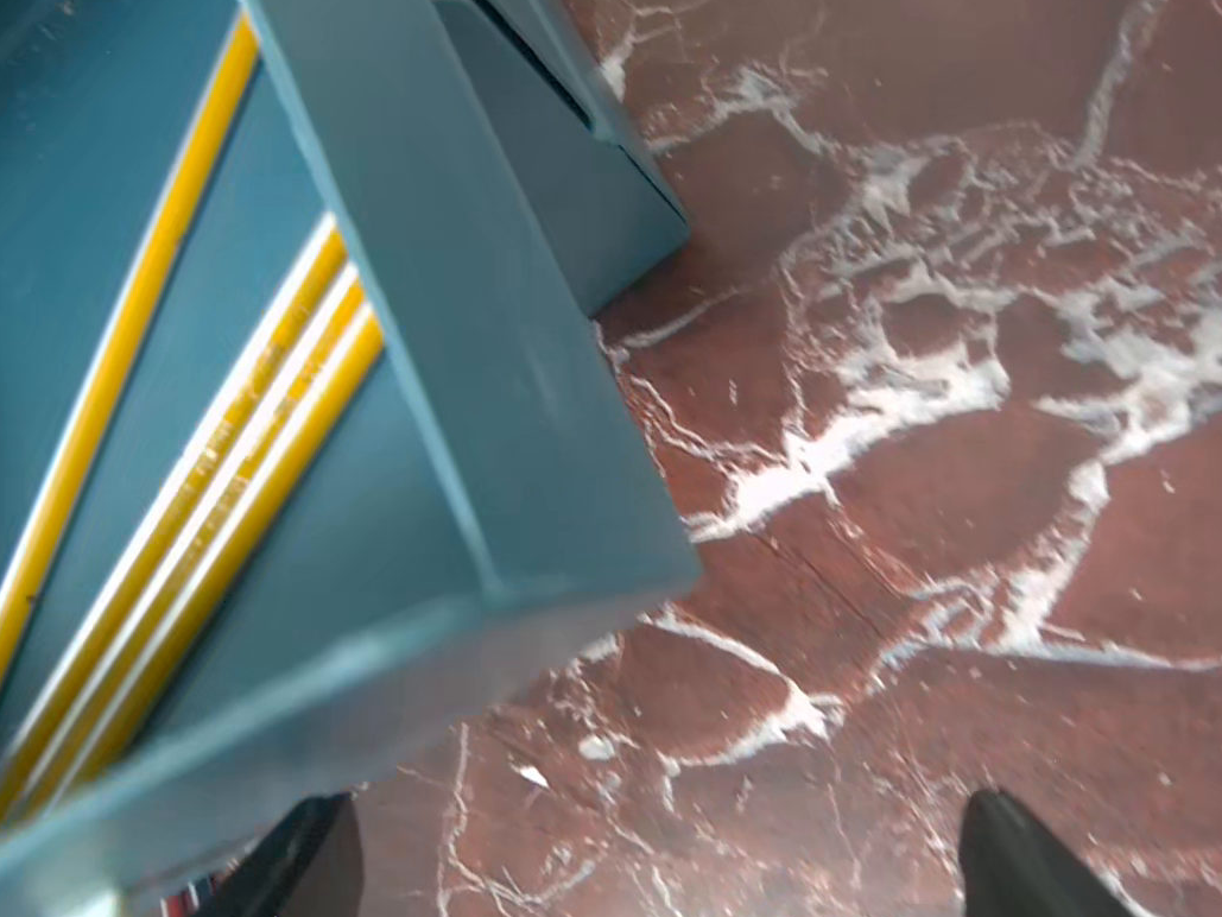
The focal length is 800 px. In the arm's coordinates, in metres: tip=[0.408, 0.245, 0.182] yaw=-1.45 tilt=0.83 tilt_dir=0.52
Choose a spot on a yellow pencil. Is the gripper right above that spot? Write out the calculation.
Yellow pencil: at (50, 523)
Where the gripper would land: (872, 717)
Error right in the picture: about -0.143 m
Error up in the picture: about 0.043 m
Picture right, in the arm's axes = (cos(yaw), sin(yaw)) = (cos(-1.45), sin(-1.45)) = (0.121, -0.993)
Picture up, in the arm's axes = (-sin(yaw), cos(yaw)) = (0.993, 0.121)
Move = error right * picture right + error up * picture up = -0.143 * (0.121, -0.993) + 0.043 * (0.993, 0.121) = (0.025, 0.147) m
Target = tip + move = (0.408, 0.245) + (0.025, 0.147) = (0.433, 0.392) m
Length of the move = sqrt(0.025^2 + 0.147^2) = 0.149 m
Lined up (within 0.02 m)? 0.149 >= 0.02, so no
